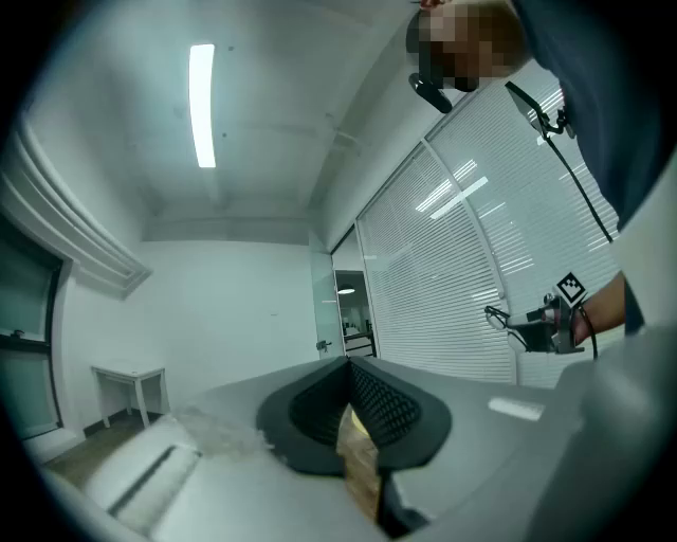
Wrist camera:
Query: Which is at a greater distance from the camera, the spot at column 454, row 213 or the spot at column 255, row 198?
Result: The spot at column 255, row 198.
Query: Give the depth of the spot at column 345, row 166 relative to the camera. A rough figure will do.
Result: 2.1 meters.
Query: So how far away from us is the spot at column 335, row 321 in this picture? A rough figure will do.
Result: 2.2 meters.
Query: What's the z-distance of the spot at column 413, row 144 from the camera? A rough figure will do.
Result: 1.0 meters.
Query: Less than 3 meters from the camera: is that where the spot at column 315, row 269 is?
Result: Yes.
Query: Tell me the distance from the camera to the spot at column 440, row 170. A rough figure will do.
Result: 0.9 meters.
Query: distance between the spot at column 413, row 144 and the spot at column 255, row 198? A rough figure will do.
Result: 2.6 meters.
